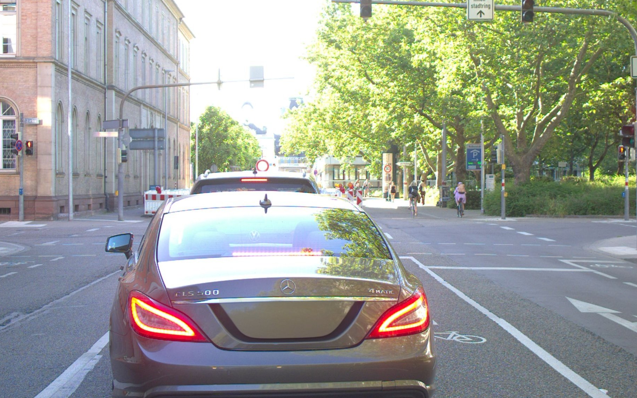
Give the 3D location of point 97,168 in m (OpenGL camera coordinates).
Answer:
(-9.69, 1.33, -52.61)

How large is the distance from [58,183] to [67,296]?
29144mm

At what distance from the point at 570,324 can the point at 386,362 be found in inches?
286

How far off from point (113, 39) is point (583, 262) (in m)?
36.9

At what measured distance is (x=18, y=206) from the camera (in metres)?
45.0

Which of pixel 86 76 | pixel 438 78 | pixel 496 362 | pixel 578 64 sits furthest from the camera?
pixel 438 78

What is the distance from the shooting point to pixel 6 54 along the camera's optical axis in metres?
44.9

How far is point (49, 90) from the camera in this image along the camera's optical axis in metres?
44.7

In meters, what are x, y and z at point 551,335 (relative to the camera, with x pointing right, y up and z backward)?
(2.33, -1.36, -12.07)

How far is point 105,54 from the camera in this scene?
5403cm

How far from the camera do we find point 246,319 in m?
6.18

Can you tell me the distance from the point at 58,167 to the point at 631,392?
3788cm

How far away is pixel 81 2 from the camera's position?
44.9 metres

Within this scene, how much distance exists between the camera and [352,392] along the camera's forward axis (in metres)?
6.10

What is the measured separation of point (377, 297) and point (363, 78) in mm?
66436

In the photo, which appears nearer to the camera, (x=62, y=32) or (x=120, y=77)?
(x=62, y=32)

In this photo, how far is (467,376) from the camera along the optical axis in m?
9.44

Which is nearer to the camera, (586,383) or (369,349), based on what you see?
(369,349)

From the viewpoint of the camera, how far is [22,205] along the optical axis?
44718 millimetres

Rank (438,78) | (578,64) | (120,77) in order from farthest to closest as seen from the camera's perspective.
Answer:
(438,78)
(120,77)
(578,64)

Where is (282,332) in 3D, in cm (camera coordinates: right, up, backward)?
(-18, -68, -616)

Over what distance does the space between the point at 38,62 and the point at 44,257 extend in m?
21.3

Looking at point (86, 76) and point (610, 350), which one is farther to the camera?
point (86, 76)
